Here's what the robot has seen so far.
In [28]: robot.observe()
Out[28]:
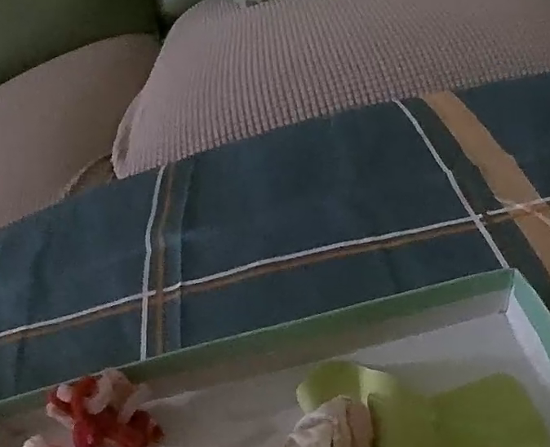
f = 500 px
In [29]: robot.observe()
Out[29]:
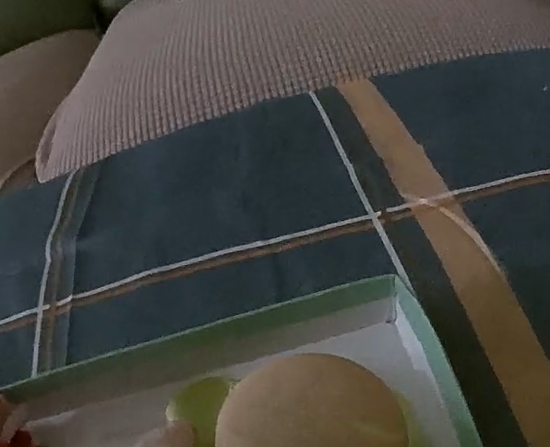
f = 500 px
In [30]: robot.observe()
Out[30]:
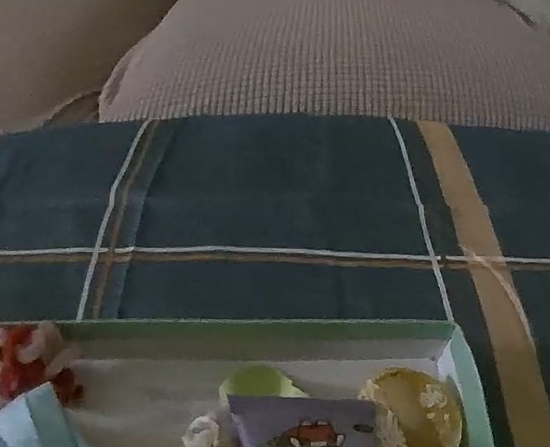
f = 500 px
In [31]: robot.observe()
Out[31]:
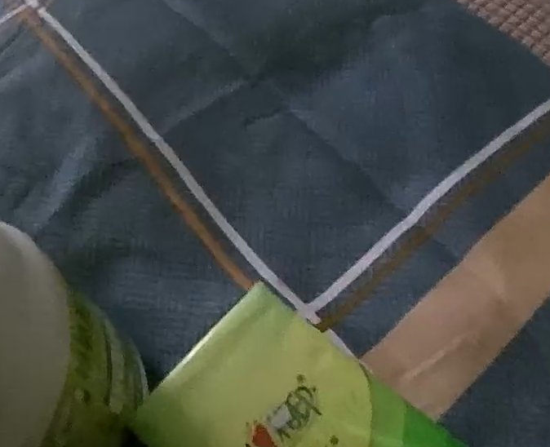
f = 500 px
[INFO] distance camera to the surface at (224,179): 15 cm.
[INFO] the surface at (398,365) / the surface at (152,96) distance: 12 cm.
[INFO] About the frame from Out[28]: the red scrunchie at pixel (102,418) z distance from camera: 21 cm.
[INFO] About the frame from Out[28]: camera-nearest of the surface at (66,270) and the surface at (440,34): The surface at (66,270).
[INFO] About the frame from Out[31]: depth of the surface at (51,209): 15 cm.
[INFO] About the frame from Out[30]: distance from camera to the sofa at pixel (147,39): 59 cm.
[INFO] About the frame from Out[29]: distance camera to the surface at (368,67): 41 cm.
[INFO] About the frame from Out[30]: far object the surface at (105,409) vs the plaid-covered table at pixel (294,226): The plaid-covered table at pixel (294,226).
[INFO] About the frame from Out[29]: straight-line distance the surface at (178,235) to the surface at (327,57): 23 cm.
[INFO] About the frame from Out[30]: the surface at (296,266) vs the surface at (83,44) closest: The surface at (296,266).
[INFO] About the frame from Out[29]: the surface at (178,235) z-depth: 29 cm.
